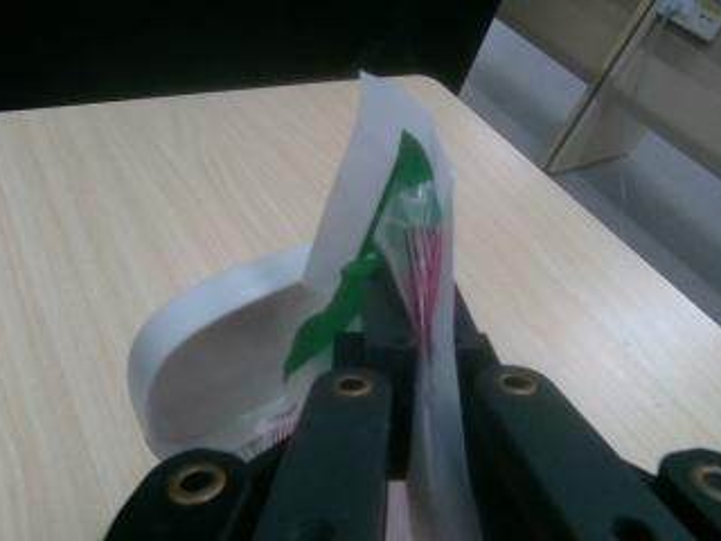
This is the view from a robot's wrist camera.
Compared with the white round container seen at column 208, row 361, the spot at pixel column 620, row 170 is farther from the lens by 1790 millimeters.
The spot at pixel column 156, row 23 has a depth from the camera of 444 millimeters.
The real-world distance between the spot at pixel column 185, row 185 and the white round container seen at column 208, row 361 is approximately 297 millimeters.
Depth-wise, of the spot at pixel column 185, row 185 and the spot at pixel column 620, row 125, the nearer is the spot at pixel column 185, row 185.
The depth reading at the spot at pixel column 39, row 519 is 224 millimeters.
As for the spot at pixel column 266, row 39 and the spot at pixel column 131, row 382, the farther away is the spot at pixel column 266, row 39.
